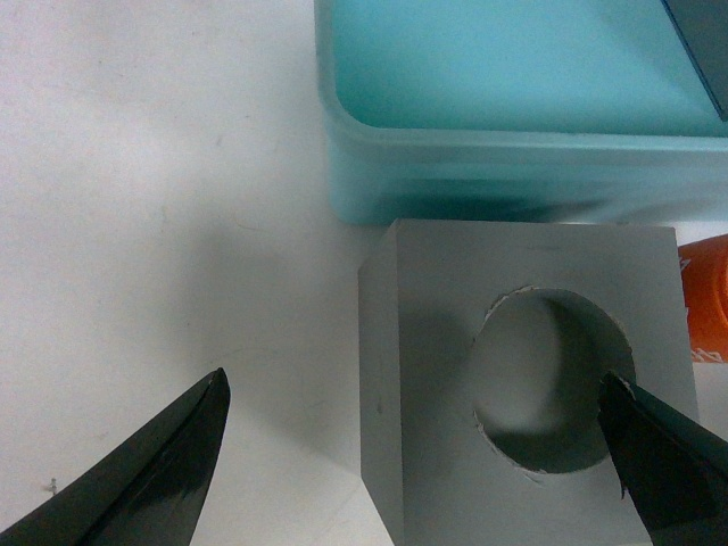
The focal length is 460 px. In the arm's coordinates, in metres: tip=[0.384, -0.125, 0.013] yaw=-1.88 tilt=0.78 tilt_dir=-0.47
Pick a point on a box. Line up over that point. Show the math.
Box: pixel (494, 323)
Where the gripper would land: (392, 376)
Error right in the picture ≈ 0.029 m
Error up in the picture ≈ 0.015 m
Picture right, in the arm's axes = (cos(yaw), sin(yaw)) = (cos(-1.88), sin(-1.88)) = (-0.304, -0.953)
Picture up, in the arm's axes = (-sin(yaw), cos(yaw)) = (0.953, -0.304)
Move = error right × picture right + error up × picture up = 0.029 × (-0.304, -0.953) + 0.015 × (0.953, -0.304) = (0.005, -0.032) m
Target = tip + move = (0.384, -0.125) + (0.005, -0.032) = (0.389, -0.157) m
Length of the move = √(0.005² + (-0.032)²) = 0.032 m
Lined up before moving (within 0.02 m)? 0.032 ≥ 0.02, so no
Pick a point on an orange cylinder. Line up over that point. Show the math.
Orange cylinder: pixel (703, 258)
Where the gripper would land: (392, 376)
Error right in the picture ≈ 0.100 m
Error up in the picture ≈ 0.037 m
Picture right, in the arm's axes = (cos(yaw), sin(yaw)) = (cos(-1.88), sin(-1.88)) = (-0.304, -0.953)
Picture up, in the arm's axes = (-sin(yaw), cos(yaw)) = (0.953, -0.304)
Move = error right × picture right + error up × picture up = 0.100 × (-0.304, -0.953) + 0.037 × (0.953, -0.304) = (0.005, -0.107) m
Target = tip + move = (0.384, -0.125) + (0.005, -0.107) = (0.389, -0.232) m
Length of the move = √(0.005² + (-0.107)²) = 0.107 m
Lined up before moving (within 0.02 m)? 0.107 ≥ 0.02, so no
